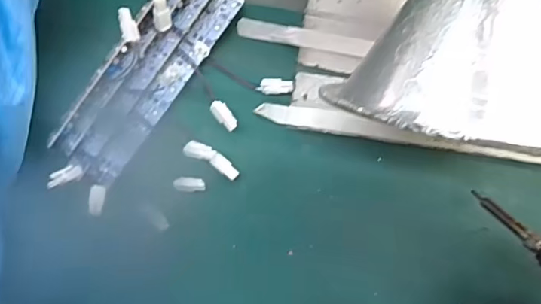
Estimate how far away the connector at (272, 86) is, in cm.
39.0
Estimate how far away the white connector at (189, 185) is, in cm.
38.4
